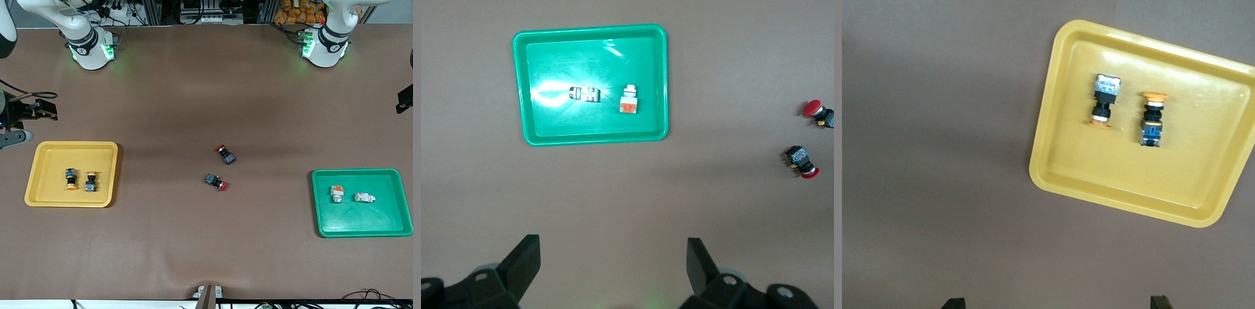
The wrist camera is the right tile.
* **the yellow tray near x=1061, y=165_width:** 33.0 centimeters
